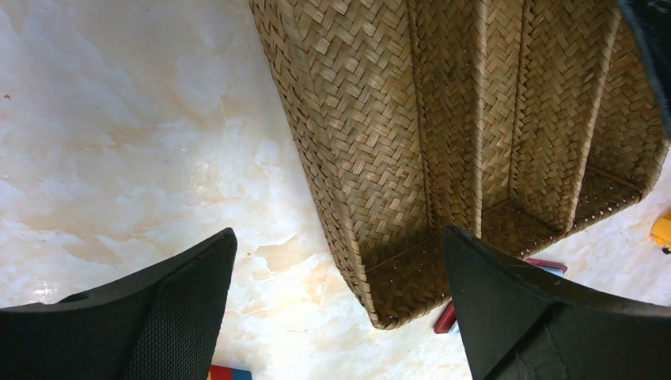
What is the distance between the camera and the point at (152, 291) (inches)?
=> 3.1
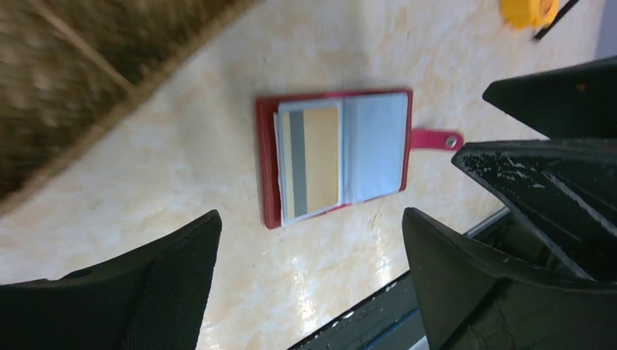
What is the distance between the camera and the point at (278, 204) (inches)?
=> 9.9
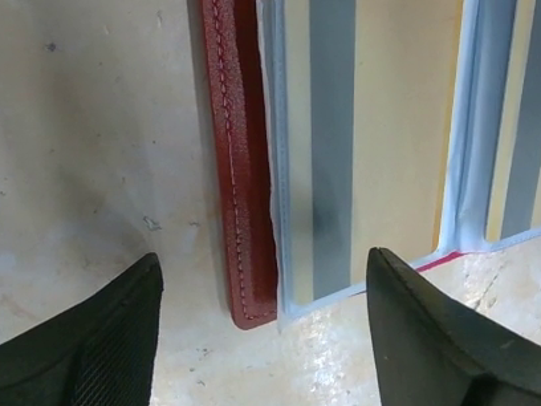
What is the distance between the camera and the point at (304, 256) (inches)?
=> 6.2
